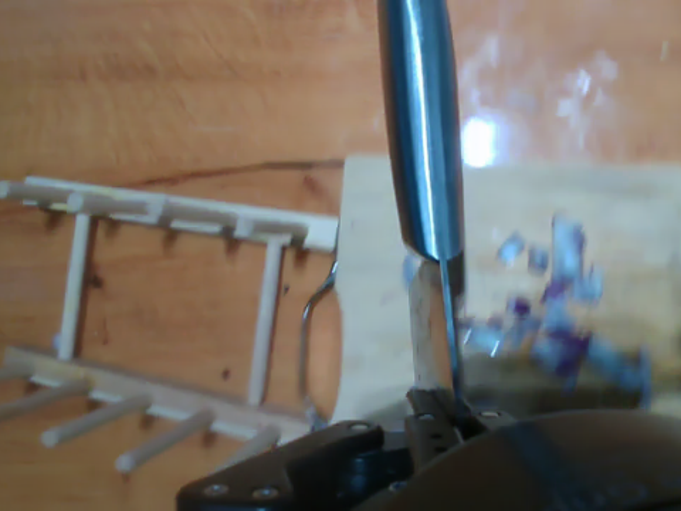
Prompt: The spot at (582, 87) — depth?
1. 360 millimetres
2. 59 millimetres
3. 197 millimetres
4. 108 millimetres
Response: 1

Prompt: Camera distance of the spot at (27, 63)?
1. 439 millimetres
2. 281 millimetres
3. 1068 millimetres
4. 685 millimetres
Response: 1

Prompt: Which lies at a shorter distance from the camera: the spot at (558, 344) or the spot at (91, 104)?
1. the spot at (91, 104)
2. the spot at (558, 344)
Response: 2

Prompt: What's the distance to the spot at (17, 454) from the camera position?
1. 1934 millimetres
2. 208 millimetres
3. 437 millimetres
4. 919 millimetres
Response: 3

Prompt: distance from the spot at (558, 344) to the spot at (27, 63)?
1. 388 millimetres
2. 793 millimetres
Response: 1

